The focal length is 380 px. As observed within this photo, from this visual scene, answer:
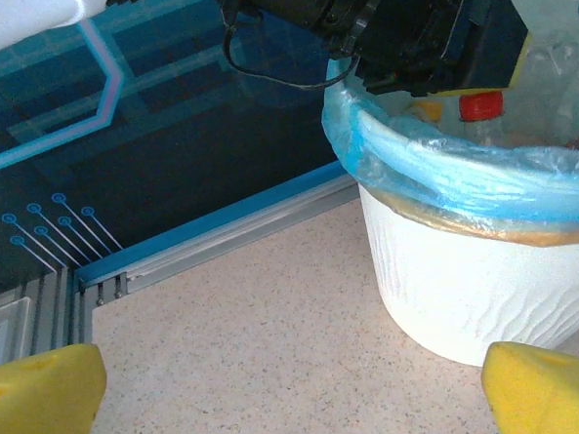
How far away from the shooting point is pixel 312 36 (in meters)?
0.492

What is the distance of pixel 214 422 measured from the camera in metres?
0.414

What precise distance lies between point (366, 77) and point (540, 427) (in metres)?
0.239

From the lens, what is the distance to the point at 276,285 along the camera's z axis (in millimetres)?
510

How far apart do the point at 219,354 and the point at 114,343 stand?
0.502 ft

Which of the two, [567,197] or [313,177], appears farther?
[313,177]

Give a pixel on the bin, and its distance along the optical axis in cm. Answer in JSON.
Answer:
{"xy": [461, 295], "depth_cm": 27.9}

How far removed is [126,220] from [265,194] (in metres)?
0.224

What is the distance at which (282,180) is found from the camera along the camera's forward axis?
647mm

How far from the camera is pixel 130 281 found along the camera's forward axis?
590 millimetres

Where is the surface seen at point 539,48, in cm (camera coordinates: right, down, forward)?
(22.4, -15.1, 34.2)

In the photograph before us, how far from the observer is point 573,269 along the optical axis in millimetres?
218

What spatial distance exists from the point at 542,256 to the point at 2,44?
277mm

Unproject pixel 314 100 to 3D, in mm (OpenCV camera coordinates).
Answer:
(37, -170, 560)

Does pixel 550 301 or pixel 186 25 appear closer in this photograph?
pixel 550 301

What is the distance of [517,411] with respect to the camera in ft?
0.265

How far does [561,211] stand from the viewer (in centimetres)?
17.5

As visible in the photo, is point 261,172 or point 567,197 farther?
point 261,172
